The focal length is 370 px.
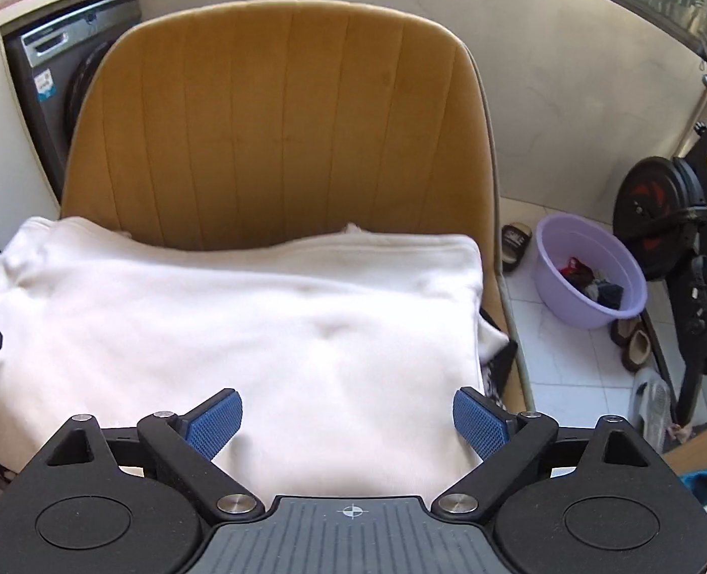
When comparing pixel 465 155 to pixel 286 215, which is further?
pixel 286 215

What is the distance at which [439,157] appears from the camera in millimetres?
312

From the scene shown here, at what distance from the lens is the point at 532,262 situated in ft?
4.048

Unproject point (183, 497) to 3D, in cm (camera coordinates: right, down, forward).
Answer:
(-2.9, 3.6, 5.2)

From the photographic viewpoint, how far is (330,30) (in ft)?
0.893

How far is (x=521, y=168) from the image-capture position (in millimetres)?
1368

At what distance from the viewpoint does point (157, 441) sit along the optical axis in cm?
7.0

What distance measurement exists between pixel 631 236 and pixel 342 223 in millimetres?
1294

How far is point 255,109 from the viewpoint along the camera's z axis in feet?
1.003

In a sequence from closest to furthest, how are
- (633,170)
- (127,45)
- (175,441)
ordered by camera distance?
(175,441)
(127,45)
(633,170)

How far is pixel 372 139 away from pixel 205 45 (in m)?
0.180

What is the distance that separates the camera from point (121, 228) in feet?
1.164

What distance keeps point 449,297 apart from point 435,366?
0.177 feet

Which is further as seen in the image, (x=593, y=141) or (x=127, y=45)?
(x=593, y=141)

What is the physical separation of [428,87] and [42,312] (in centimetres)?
34.7

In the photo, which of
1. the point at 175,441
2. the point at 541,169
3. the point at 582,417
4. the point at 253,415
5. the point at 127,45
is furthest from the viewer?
the point at 541,169

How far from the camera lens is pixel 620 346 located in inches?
40.85

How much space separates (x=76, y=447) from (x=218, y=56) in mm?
332

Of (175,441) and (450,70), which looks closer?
(175,441)

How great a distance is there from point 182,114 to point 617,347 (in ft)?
4.361

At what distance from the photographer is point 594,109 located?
1.105 meters

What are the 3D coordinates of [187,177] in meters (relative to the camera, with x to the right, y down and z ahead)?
(-0.164, -0.110, 0.341)

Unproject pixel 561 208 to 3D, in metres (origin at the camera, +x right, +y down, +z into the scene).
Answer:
(0.915, -0.357, 1.466)
